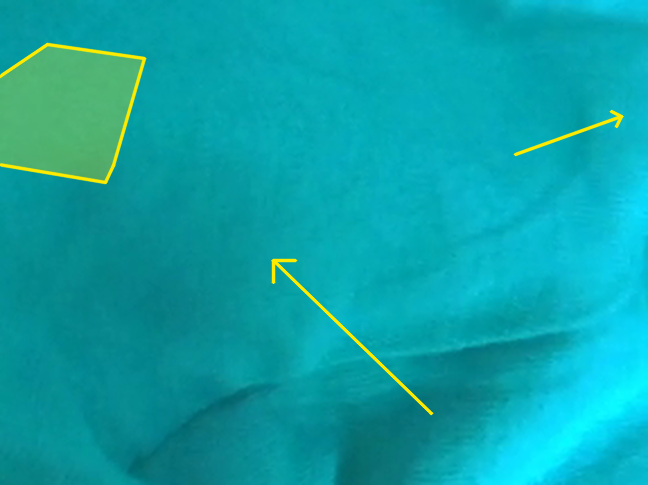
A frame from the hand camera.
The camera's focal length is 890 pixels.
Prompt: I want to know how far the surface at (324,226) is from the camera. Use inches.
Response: 4.4 in

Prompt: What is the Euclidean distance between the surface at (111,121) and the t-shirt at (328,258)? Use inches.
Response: 1.3 in

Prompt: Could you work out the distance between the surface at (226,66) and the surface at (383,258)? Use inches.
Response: 1.2 in

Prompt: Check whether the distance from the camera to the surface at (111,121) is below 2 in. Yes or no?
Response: no

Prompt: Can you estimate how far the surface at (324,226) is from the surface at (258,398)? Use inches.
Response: 0.9 in

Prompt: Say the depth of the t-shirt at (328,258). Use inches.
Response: 4.4 in

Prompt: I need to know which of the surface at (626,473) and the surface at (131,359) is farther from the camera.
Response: the surface at (626,473)

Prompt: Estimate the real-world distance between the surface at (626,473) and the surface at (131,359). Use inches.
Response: 3.3 in

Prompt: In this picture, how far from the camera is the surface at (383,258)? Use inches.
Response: 4.6 in

